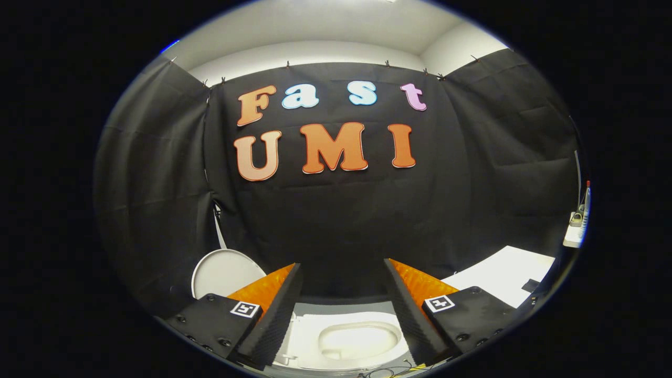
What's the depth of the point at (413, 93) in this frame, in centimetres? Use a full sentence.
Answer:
The point at (413, 93) has a depth from the camera of 111 centimetres.
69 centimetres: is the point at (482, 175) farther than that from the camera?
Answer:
yes
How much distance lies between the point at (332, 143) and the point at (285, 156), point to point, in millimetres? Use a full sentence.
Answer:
The Euclidean distance from the point at (332, 143) to the point at (285, 156) measures 306 millimetres.
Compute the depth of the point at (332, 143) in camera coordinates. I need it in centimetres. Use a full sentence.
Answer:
The z-distance from the camera to the point at (332, 143) is 103 centimetres.
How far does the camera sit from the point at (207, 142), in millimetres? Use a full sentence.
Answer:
Measured from the camera, the point at (207, 142) is 915 millimetres away.
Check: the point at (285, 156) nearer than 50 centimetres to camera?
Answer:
no
